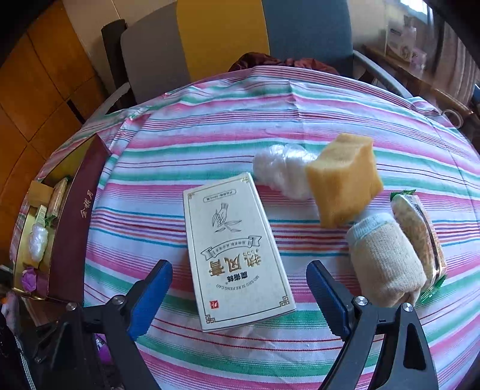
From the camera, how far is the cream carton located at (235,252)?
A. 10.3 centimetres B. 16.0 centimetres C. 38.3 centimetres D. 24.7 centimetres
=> A.
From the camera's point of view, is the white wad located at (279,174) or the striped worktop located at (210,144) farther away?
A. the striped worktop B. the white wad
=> A.
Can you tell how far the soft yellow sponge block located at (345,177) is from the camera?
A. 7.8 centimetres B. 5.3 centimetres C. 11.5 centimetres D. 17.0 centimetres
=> C.
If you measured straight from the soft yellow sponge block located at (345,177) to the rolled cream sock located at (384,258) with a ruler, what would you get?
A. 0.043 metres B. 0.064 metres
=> B.
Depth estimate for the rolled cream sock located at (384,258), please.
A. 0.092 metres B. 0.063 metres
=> A.
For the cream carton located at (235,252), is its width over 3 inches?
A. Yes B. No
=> B.
